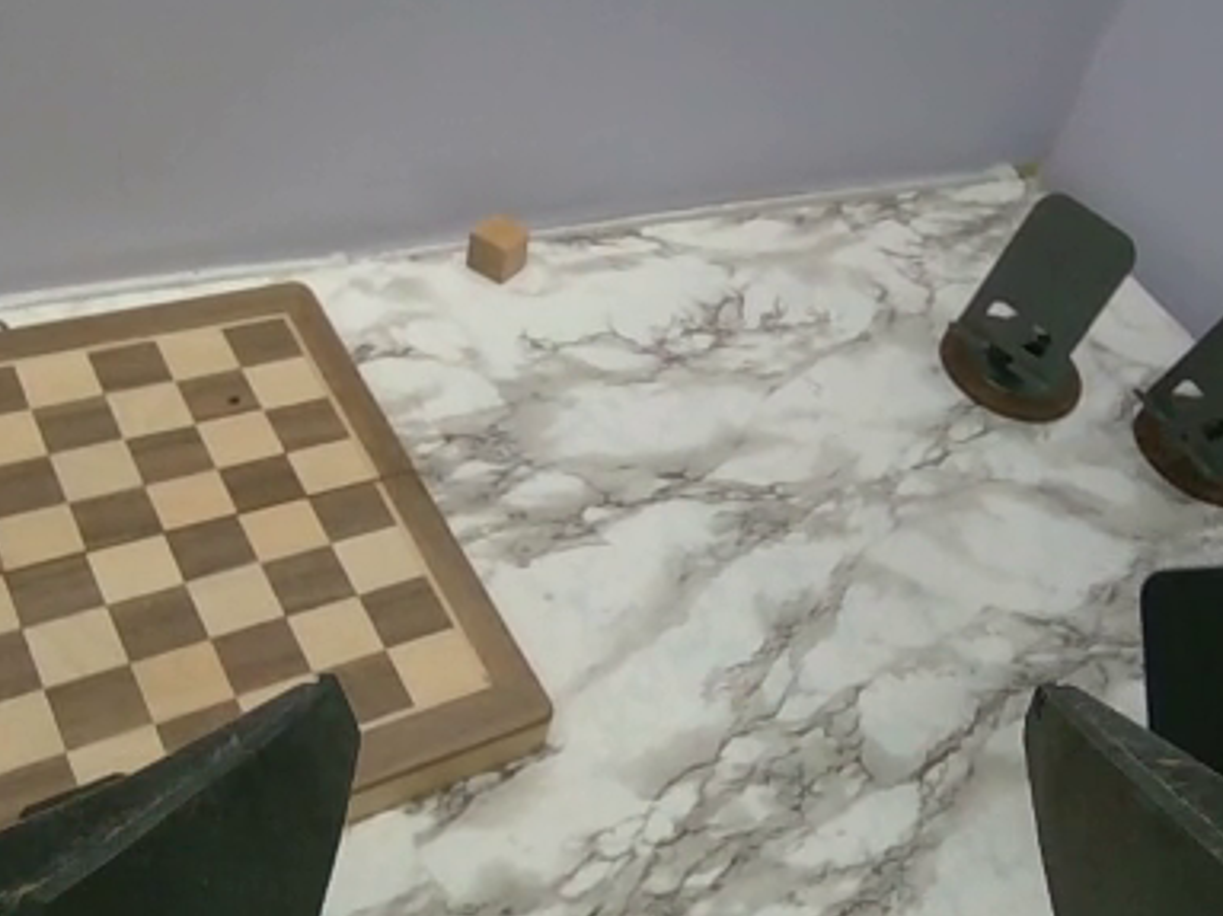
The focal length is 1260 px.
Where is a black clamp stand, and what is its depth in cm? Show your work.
Location: (1068, 260)
Endpoints: (984, 407), (1106, 224)
Apparent size = √((1106 − 984)² + (407 − 224)²) = 220 px
Physical size ≈ 12.7 cm
Depth = focal length × physical size ÷ apparent size = 1260 × 12.7 ÷ 220 = 72.7 cm
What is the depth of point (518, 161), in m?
0.728
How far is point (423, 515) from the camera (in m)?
0.567
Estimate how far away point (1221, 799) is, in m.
0.104
